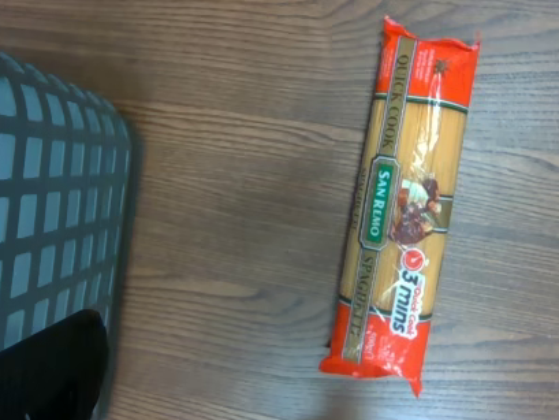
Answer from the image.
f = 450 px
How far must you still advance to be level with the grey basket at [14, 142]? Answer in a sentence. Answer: Counting only the direction the gripper points, the grey basket at [14, 142] is ahead of the jaw tips by 159 millimetres.
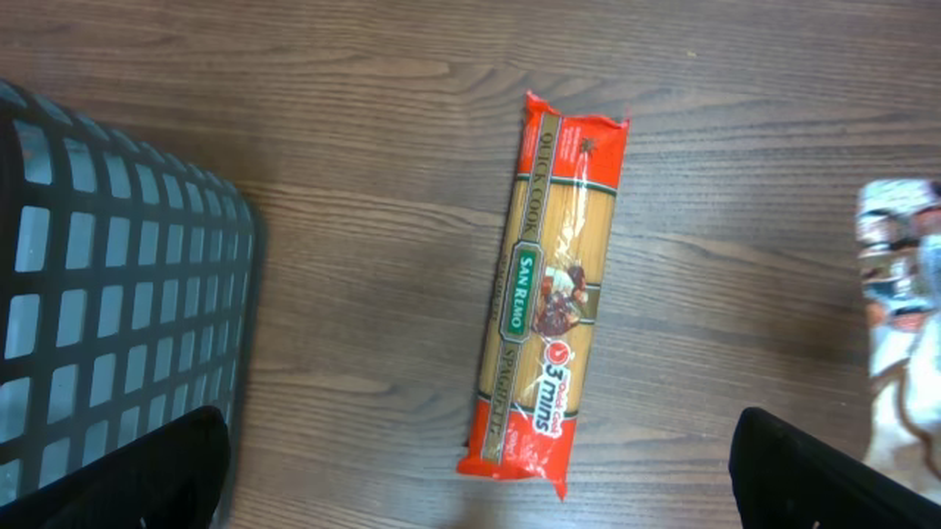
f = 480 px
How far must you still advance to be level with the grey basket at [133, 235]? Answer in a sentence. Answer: Counting only the direction the gripper points, the grey basket at [133, 235] is ahead of the jaw tips by 161 millimetres.
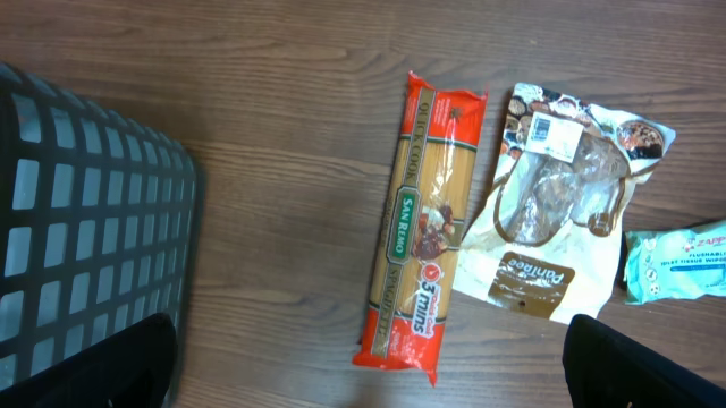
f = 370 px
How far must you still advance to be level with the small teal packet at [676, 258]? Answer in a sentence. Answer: Counting only the direction the gripper points, the small teal packet at [676, 258] is ahead of the jaw tips by 226 millimetres.
